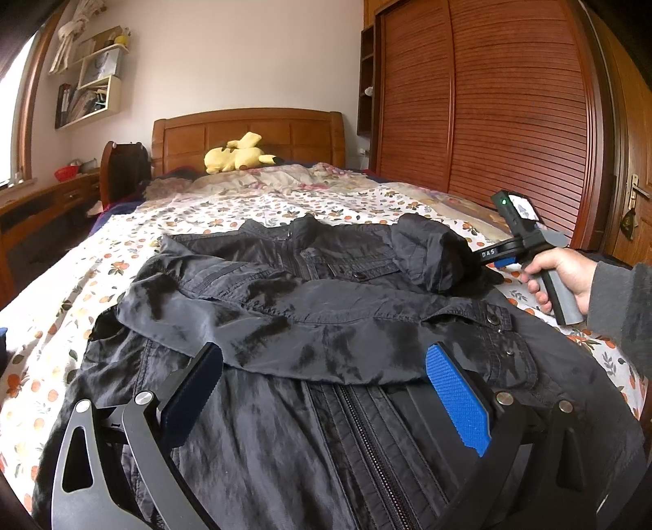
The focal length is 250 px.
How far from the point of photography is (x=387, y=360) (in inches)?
7.48

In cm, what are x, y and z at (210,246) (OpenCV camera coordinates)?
(-20.4, -4.8, 41.2)

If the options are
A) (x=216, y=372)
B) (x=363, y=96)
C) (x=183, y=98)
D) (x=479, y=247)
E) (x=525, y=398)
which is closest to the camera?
(x=216, y=372)

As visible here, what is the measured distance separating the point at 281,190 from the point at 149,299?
94.5cm

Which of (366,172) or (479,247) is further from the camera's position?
(366,172)

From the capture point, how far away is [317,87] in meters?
1.62

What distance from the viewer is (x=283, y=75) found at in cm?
149.3

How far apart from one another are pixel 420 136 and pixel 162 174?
1.70 meters

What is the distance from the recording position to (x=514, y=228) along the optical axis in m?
0.28

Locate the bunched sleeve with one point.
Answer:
(432, 253)

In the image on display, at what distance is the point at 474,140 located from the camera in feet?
2.73

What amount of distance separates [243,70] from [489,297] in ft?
6.90

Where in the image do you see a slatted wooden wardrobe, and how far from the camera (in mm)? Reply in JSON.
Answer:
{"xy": [489, 102], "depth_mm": 681}

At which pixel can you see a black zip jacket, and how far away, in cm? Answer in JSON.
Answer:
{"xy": [310, 326], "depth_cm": 25.1}

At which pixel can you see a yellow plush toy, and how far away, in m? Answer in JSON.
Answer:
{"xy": [236, 155], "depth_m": 1.435}

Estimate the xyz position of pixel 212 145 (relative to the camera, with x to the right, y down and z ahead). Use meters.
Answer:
(-0.807, -0.910, 1.485)

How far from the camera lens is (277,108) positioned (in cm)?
157.5

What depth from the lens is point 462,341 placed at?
0.19 metres

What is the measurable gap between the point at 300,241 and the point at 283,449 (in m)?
0.38

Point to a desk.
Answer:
[49,196]

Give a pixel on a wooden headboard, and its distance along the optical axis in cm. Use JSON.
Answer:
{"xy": [274, 136], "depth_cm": 161.8}

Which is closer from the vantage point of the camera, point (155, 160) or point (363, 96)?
point (155, 160)

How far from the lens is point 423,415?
0.15 meters
